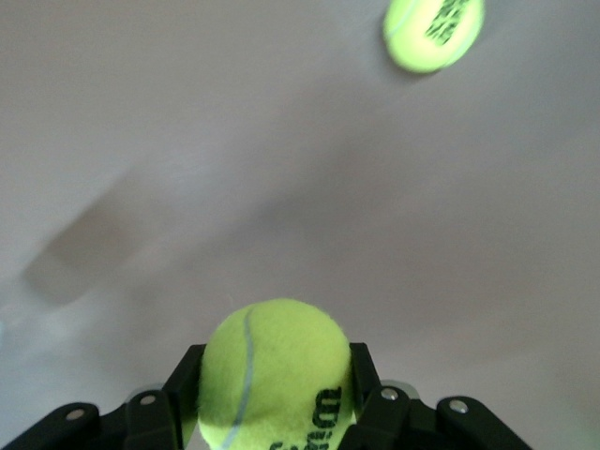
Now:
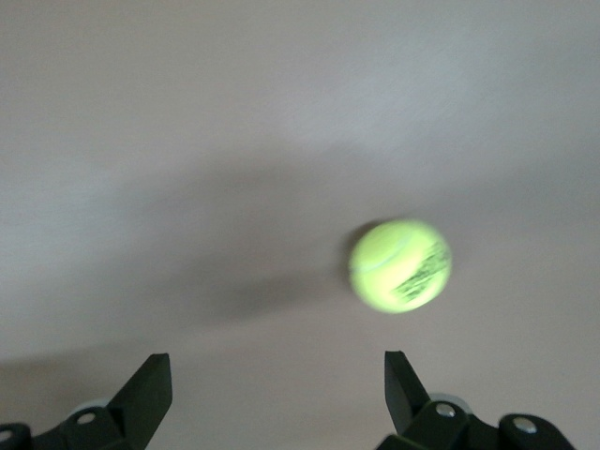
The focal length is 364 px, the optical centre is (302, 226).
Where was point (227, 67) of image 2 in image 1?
out of view
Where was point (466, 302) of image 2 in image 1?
[523, 49]
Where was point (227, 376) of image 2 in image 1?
[305, 196]
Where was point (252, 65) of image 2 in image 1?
out of view
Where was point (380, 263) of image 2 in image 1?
[405, 15]
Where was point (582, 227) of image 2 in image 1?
out of view
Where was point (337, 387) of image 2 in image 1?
[407, 180]
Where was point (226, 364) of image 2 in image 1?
[301, 184]
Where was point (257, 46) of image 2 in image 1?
out of view
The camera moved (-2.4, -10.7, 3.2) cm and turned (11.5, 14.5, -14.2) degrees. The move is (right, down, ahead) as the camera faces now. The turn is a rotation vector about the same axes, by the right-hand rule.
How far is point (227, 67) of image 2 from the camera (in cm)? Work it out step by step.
Same point in image 1: out of view, so can't triangulate
Depth by eye ≈ 28.3 cm
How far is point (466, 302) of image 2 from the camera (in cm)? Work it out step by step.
Same point in image 1: (523, 49)
Lens distortion: small
Without the rotation = (523, 49) rotated by (-11.5, -14.5, 14.2) degrees = (425, 184)
Shift in y = 184 - 302 = -118 px
Pixels from centre = 184 - 226 = -42 px
Depth = (focal length * move down - pixels from centre * move ahead) / shift = (364 * (-10.7) - (-42) * 3.2) / (-118) = (-3894.8 - (-134.4)) / (-118) = -3760.4 / (-118) = 31.9 cm
